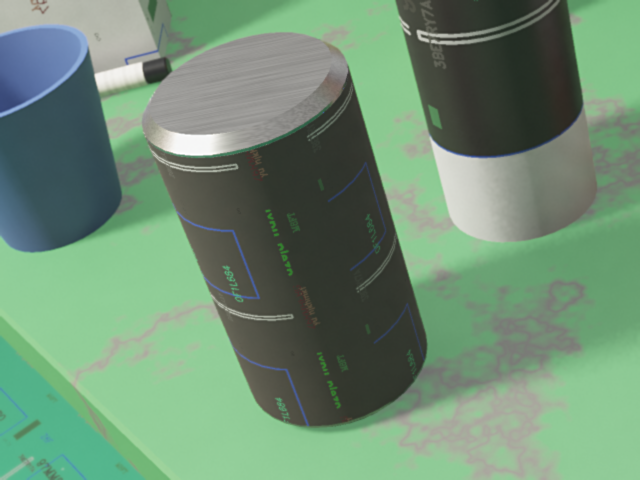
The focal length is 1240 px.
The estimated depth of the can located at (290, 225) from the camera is 372 millimetres.
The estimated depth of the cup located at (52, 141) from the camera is 527 millimetres.
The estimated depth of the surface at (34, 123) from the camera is 517 millimetres.
